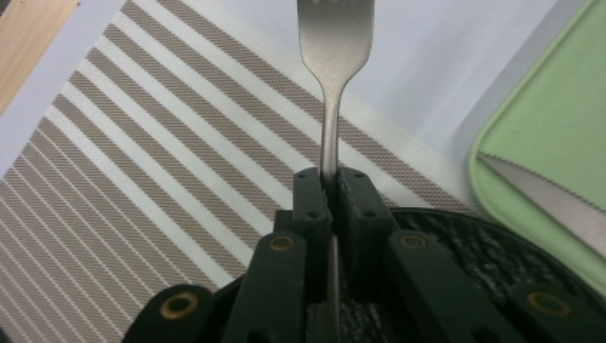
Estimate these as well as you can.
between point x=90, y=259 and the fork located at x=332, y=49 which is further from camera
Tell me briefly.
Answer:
My answer is point x=90, y=259.
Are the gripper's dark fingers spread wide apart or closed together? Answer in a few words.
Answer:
closed together
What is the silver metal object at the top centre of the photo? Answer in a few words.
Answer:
a fork
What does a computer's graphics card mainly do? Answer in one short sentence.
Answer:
It produces the images shown on the screen.
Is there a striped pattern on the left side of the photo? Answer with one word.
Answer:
Yes
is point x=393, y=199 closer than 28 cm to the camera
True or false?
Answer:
True
